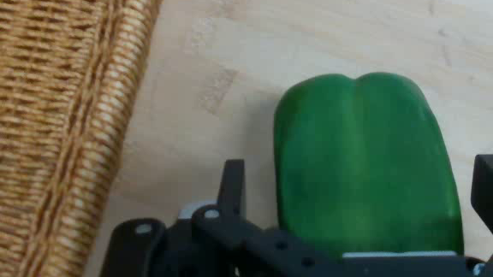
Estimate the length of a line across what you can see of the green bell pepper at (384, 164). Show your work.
Actual size ≈ 5.9 cm
Endpoints: (276, 168), (448, 162)
Apparent size = sqrt((448 - 276)^2 + (168 - 162)^2) = 172 px
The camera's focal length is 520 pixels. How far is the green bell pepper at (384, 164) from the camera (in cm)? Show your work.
Depth = focal length * actual size / apparent size = 520 * 5.9 / 172 = 17.8 cm
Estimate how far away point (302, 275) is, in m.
0.103
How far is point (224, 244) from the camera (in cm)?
12.3
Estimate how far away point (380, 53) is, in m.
0.245
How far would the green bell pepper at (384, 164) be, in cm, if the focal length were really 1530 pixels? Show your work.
Depth = focal length * actual size / apparent size = 1530 * 5.9 / 172 = 52.5 cm
